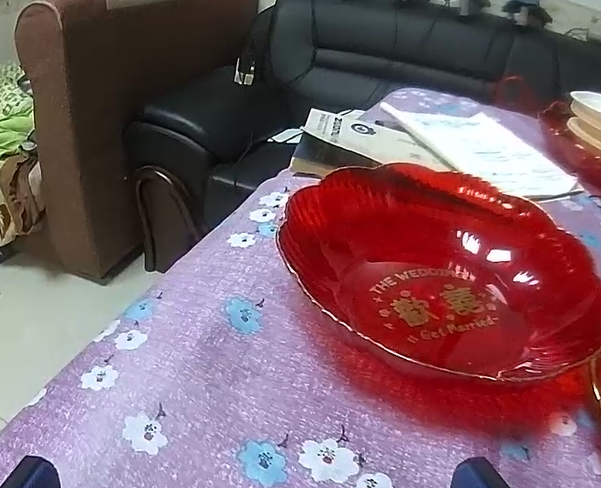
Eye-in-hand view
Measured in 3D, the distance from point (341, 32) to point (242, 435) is 142.3 cm.
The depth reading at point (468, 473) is 9.4 cm.
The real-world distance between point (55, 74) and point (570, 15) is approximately 154.3 cm.
